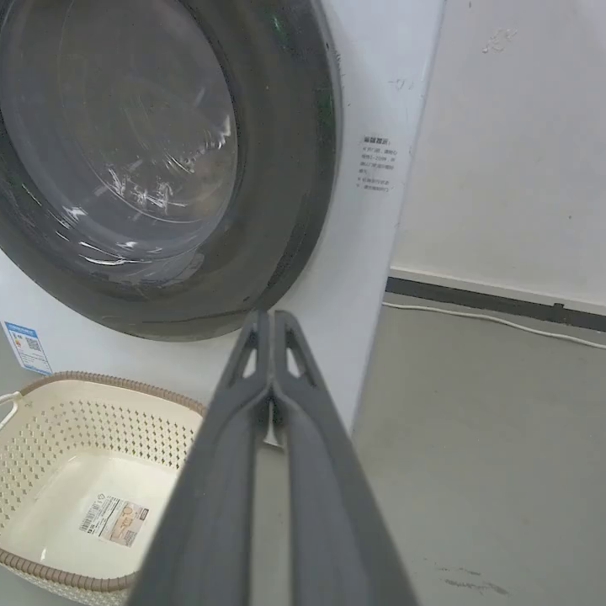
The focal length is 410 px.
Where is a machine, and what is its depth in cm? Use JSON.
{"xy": [172, 137], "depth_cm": 46.1}
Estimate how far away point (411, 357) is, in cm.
85.7
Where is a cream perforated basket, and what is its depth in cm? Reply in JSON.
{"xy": [51, 499], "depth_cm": 59.2}
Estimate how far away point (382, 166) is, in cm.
35.9
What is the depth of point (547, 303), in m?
0.905
